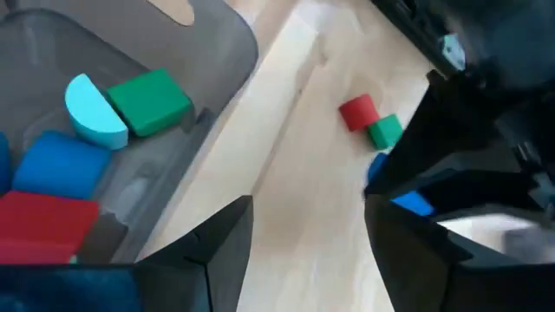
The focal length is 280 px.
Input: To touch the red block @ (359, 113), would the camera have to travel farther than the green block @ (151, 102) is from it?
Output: yes
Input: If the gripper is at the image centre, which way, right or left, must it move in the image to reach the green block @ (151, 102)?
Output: left
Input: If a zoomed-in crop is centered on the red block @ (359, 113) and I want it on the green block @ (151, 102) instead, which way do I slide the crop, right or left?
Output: left
